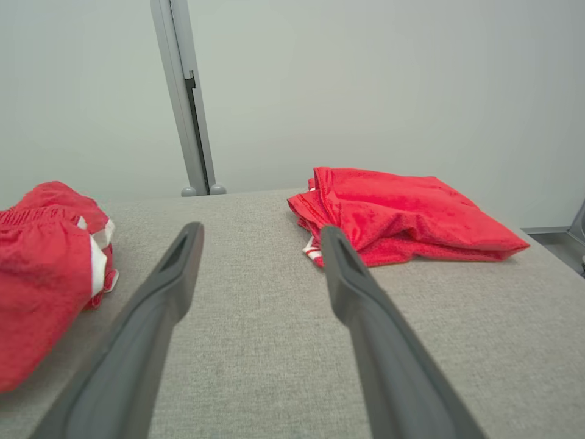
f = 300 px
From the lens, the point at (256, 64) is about 580mm away.
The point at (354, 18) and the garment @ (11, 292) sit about 646mm from each other.
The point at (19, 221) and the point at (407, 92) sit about 679mm from each other.
